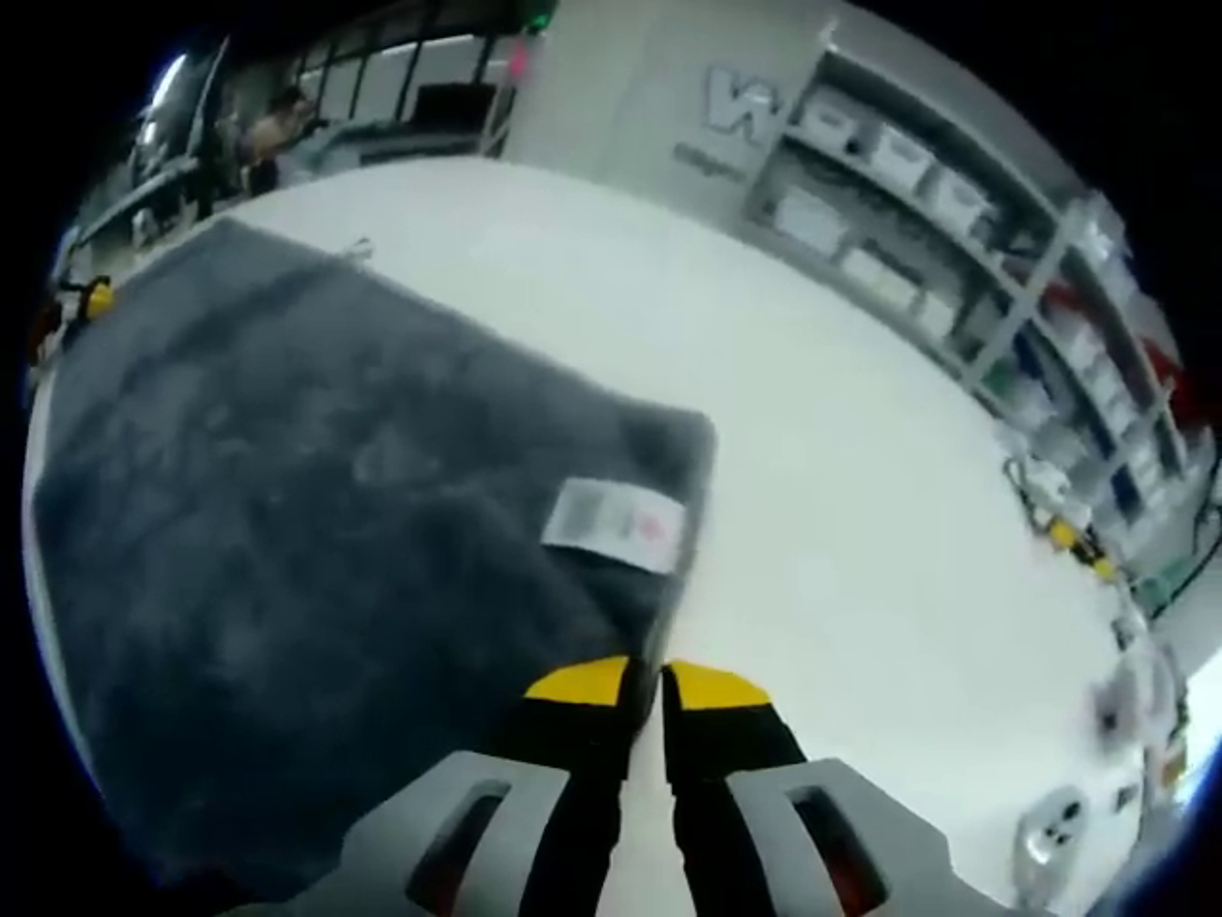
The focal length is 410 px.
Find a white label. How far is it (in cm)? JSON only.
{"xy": [625, 524], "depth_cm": 15.1}
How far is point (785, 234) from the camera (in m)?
1.766
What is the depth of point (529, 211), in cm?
45.9
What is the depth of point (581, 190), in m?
0.676
